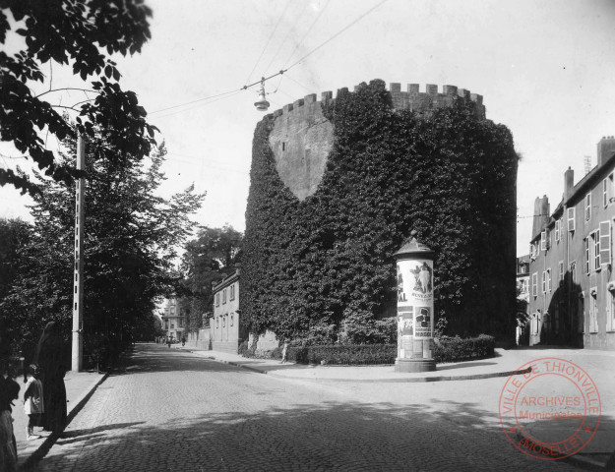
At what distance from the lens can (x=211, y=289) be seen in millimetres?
70688

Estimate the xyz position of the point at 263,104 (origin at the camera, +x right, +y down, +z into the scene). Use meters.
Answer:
(-1.83, -5.42, 24.58)

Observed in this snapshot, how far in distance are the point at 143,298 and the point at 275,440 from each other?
16951 mm

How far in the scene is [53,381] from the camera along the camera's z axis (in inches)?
347

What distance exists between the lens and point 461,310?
1032 inches

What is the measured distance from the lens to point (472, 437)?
811 cm

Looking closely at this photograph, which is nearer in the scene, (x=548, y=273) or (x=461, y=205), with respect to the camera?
(x=461, y=205)

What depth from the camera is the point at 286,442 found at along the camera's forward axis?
7.62 meters

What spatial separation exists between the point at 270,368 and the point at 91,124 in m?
17.6

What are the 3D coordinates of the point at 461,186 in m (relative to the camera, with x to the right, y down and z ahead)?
(6.77, -2.19, 26.27)

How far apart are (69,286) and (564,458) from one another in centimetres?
1847

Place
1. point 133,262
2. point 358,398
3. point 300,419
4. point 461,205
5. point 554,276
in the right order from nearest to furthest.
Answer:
point 300,419 < point 358,398 < point 133,262 < point 461,205 < point 554,276

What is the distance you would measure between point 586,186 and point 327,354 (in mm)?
16297

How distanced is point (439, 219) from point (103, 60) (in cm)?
2132

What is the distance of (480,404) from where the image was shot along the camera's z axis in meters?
11.5

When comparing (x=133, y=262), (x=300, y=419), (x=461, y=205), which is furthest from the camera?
(x=461, y=205)

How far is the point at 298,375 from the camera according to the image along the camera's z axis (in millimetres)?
19359

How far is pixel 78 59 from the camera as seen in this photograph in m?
6.39

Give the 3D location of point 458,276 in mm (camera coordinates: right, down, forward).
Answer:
(6491, 1761, 25688)

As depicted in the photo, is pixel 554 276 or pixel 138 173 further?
pixel 554 276

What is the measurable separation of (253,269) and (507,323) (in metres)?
13.5

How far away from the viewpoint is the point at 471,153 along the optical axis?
2681 cm

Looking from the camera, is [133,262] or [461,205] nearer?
[133,262]
